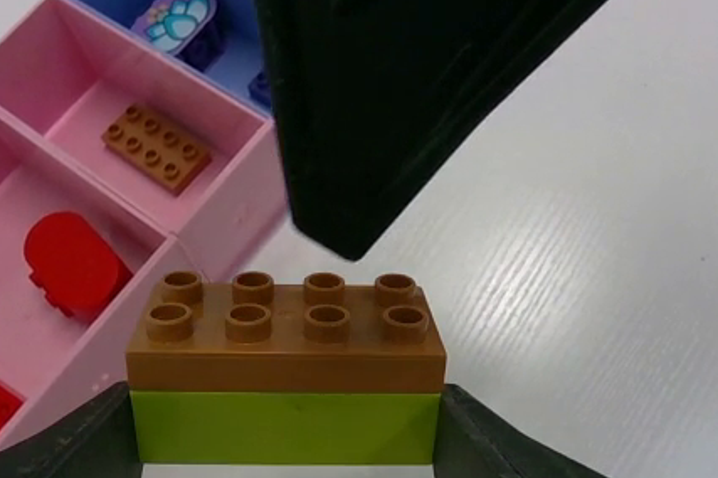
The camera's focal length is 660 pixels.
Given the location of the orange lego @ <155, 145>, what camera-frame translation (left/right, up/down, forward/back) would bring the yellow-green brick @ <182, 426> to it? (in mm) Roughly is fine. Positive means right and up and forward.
(-69, 126, 257)

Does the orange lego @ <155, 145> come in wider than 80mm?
Nope

